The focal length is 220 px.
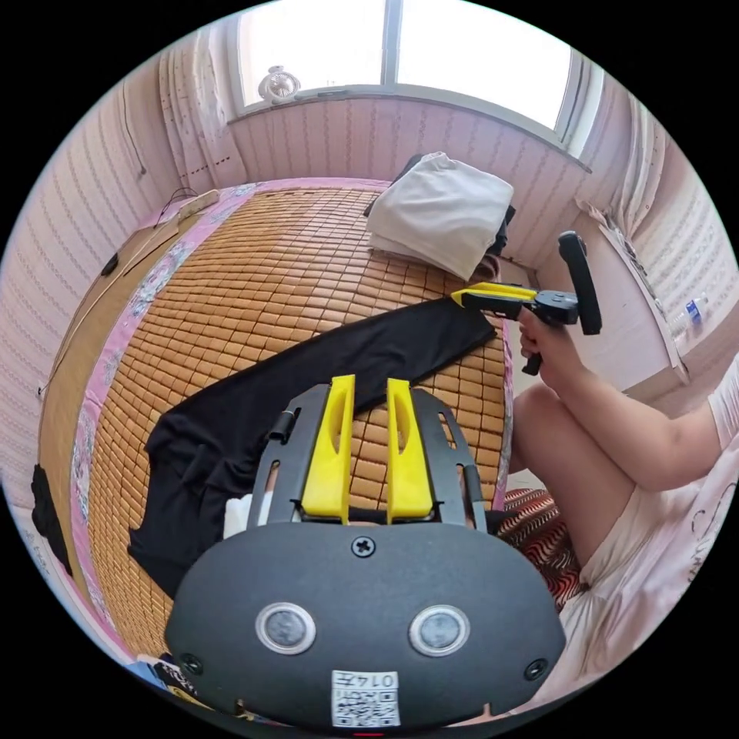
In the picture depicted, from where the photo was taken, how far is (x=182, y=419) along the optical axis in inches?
11.76

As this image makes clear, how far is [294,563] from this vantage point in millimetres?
40

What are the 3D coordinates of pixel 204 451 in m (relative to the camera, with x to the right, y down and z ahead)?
(-0.275, 0.121, 0.277)

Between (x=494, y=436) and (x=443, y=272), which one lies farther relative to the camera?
(x=443, y=272)

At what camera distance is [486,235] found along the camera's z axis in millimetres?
334

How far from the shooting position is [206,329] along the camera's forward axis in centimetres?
38.4

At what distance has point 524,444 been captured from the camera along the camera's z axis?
31.9 centimetres

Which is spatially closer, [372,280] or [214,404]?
[214,404]

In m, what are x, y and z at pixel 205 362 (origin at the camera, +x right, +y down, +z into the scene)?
(-0.334, -0.030, 0.354)

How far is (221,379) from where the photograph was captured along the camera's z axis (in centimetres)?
33.4

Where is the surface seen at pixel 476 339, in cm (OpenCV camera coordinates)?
(19.6, -7.1, 37.3)

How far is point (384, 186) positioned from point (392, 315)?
26.55 inches

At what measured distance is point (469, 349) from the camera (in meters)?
0.369

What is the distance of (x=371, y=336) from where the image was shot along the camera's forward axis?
37.3 cm

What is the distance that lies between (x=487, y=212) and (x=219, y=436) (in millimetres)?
656

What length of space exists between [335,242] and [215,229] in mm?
516

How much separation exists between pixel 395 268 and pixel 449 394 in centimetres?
30.3

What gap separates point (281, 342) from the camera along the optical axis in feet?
1.219

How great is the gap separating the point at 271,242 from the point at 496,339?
61.4cm

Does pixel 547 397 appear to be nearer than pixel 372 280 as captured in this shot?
Yes

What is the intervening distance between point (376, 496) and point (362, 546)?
0.857 ft
